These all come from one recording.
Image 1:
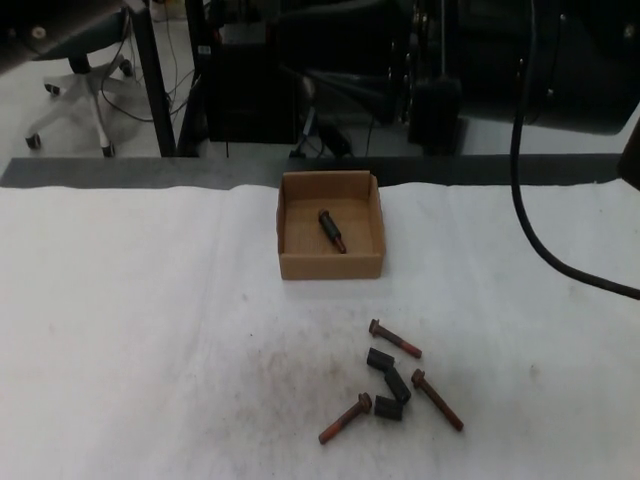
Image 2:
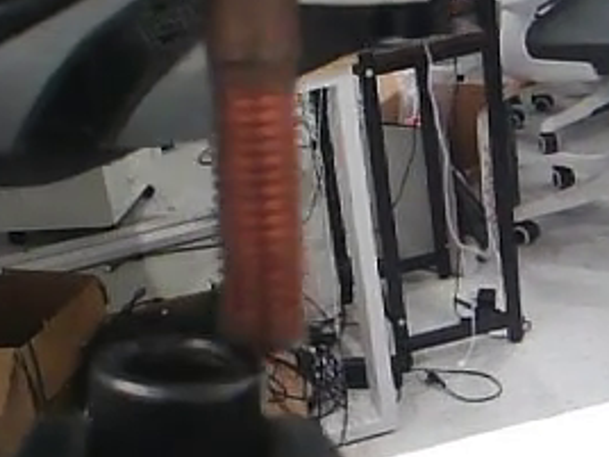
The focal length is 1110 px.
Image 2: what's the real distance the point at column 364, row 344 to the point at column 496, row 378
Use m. 0.27
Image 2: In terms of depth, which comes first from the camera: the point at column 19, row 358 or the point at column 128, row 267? point at column 19, row 358
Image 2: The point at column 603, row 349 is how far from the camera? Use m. 2.30
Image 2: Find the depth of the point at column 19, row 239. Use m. 3.23
